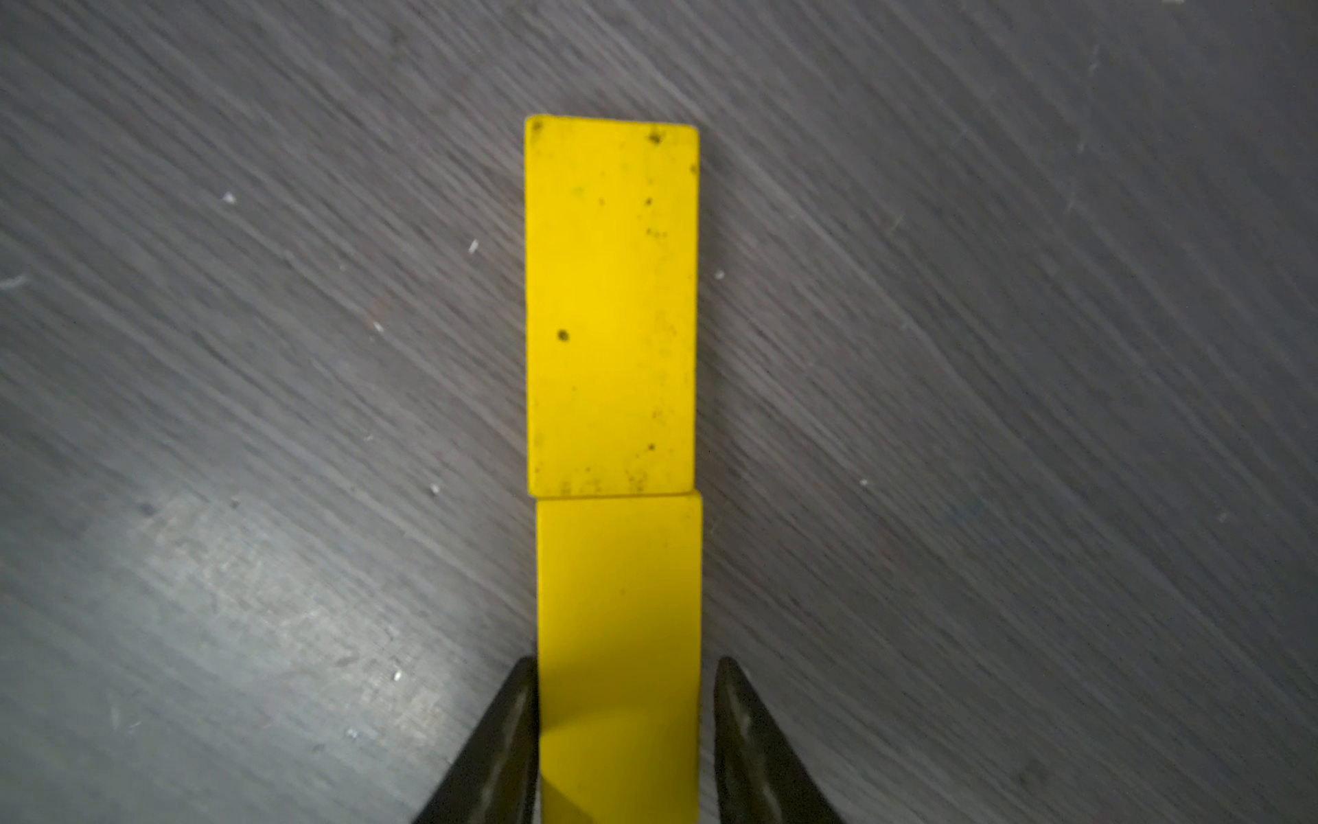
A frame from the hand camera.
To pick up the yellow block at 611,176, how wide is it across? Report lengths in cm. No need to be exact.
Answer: 3cm
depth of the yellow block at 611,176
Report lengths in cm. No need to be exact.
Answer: Its depth is about 8cm.
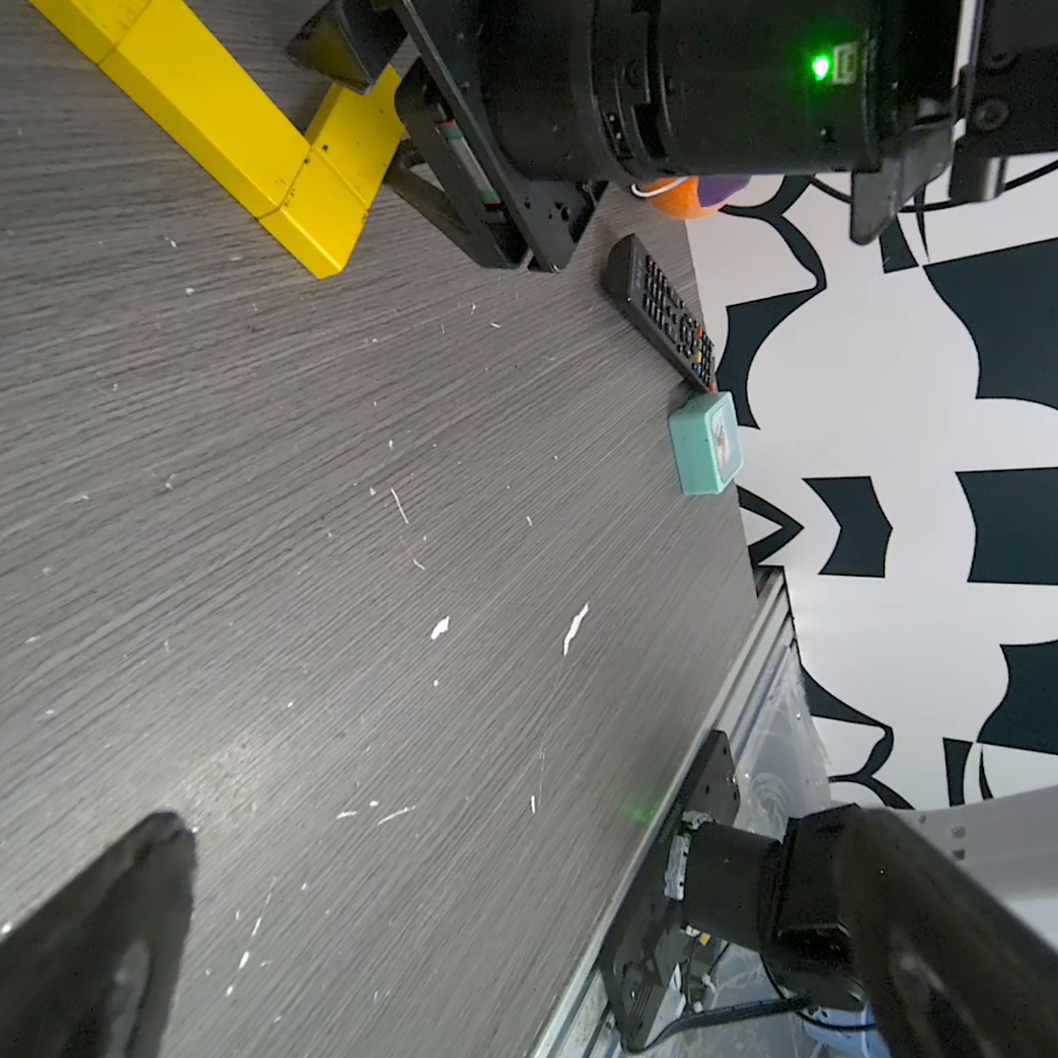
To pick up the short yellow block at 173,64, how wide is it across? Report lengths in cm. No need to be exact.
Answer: 3cm
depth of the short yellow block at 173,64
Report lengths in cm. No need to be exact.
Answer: Its depth is about 21cm.
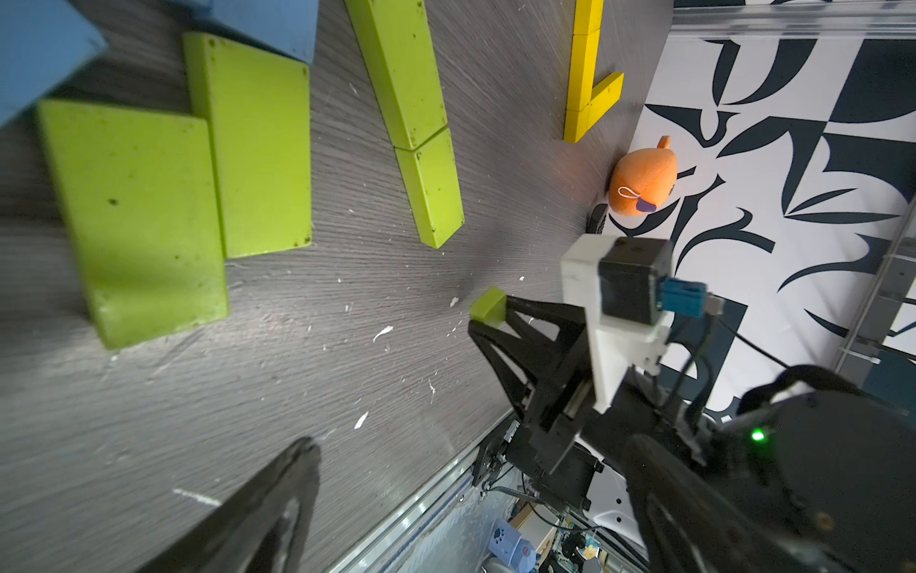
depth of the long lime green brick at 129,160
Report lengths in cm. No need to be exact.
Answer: Its depth is about 8cm.
